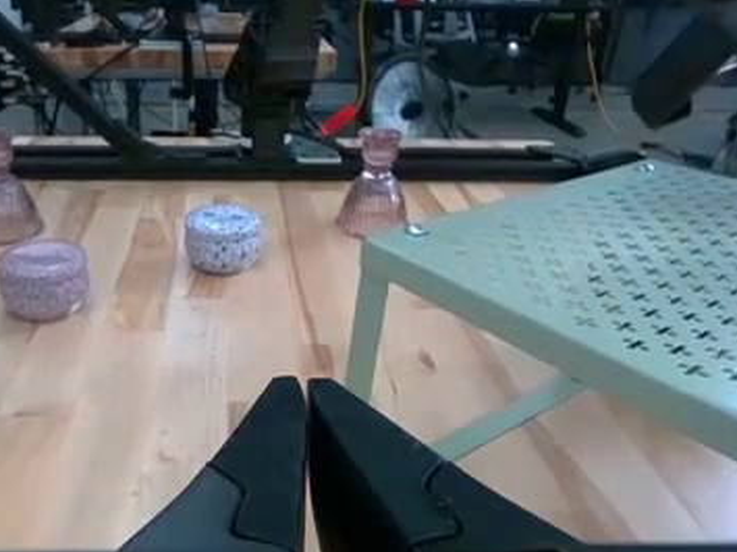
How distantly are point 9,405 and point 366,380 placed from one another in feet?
0.710

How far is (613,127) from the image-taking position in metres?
4.837

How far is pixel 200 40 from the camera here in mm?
1604

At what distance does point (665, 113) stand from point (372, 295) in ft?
0.466

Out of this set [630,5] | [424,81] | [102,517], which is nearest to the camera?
[102,517]

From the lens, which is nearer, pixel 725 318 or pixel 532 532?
pixel 532 532

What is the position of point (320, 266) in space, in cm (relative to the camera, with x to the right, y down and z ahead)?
(-4.1, -0.8, 56.3)

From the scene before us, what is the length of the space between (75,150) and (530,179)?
52.7cm

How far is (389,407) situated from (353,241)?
0.244m

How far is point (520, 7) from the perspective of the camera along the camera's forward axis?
14.727ft

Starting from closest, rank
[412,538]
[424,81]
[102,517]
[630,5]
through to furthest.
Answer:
[412,538], [102,517], [424,81], [630,5]

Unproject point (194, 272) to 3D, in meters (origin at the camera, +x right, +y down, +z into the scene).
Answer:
(-0.140, -0.003, 0.530)

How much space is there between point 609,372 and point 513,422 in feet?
0.664

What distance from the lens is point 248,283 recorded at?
20.62 inches

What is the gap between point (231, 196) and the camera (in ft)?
2.304

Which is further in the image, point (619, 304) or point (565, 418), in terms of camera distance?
point (565, 418)

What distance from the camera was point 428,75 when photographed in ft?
12.109

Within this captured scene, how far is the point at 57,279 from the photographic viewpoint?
429mm

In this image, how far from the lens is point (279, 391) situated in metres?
0.098

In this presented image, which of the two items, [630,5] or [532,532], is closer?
[532,532]

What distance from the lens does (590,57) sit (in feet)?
16.330

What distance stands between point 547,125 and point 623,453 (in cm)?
469.8

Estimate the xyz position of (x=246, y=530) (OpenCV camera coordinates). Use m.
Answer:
(-0.011, 0.023, 0.059)
